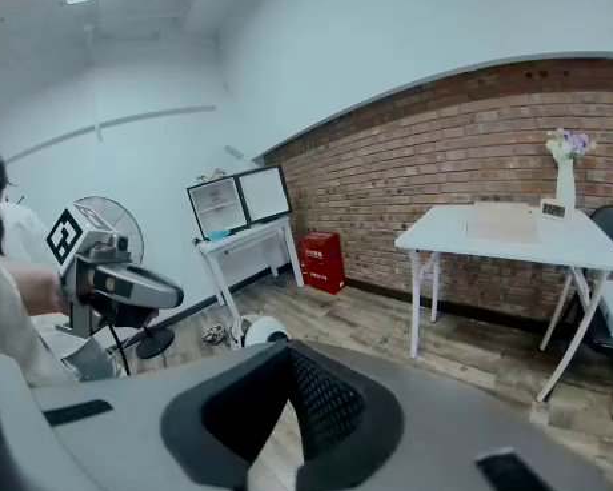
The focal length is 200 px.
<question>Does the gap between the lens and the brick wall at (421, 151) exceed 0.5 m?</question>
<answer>Yes</answer>
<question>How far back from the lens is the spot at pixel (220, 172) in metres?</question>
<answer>1.69 m, roughly.</answer>
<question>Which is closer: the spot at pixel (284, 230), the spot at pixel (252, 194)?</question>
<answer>The spot at pixel (252, 194), by the look of it.</answer>
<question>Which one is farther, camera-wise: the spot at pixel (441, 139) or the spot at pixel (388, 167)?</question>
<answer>The spot at pixel (388, 167) is deeper.</answer>
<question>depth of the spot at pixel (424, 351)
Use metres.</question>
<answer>The depth is 1.08 m.</answer>
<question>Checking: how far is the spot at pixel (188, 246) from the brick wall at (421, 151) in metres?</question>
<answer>approx 2.20 m</answer>
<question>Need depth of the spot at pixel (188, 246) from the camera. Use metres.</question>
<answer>The spot at pixel (188, 246) sits about 1.93 m away.</answer>
